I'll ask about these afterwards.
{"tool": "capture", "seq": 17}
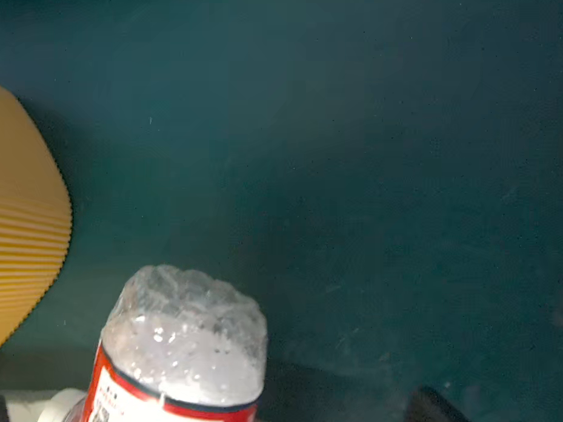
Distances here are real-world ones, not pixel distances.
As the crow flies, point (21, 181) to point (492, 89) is eleven inches.
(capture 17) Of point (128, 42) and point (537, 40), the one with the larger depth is point (128, 42).
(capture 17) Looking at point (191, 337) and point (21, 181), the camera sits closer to point (191, 337).
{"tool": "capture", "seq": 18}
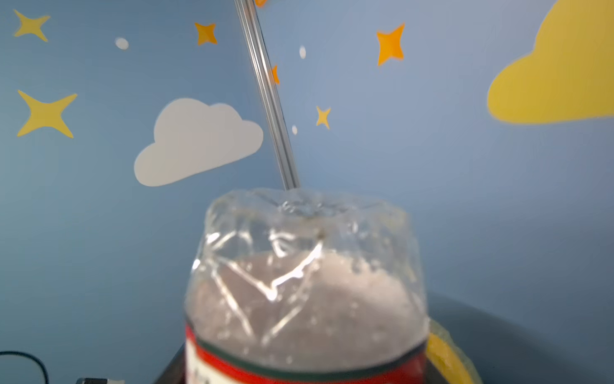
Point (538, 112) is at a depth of thirteen inches.
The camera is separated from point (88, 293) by twenty inches.
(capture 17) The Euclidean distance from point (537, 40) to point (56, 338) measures thirteen inches.
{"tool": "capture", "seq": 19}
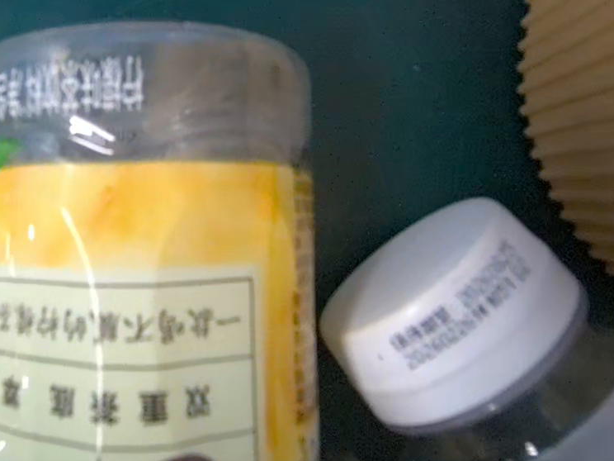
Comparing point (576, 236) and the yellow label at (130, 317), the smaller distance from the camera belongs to the yellow label at (130, 317).
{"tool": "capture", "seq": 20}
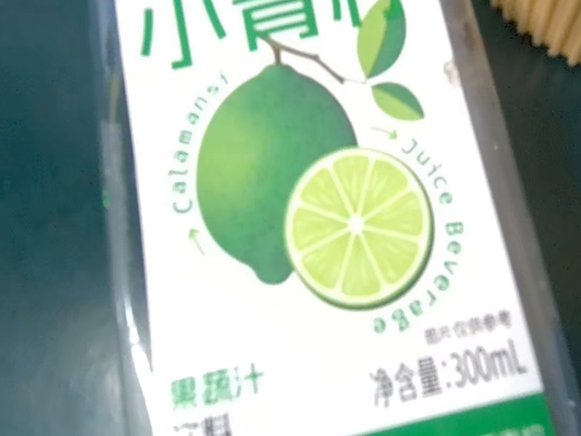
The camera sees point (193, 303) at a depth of three inches.
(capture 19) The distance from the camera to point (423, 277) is four inches.
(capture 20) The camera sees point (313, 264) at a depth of three inches.
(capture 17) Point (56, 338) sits ten inches from the camera.
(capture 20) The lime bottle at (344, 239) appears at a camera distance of three inches.
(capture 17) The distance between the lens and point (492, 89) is nine inches.
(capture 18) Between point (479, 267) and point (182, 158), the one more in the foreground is point (479, 267).
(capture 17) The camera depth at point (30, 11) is thirteen inches.
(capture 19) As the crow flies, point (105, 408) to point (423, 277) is two inches.
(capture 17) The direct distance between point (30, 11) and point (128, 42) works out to five inches.
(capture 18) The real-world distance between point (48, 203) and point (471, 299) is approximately thirty inches.
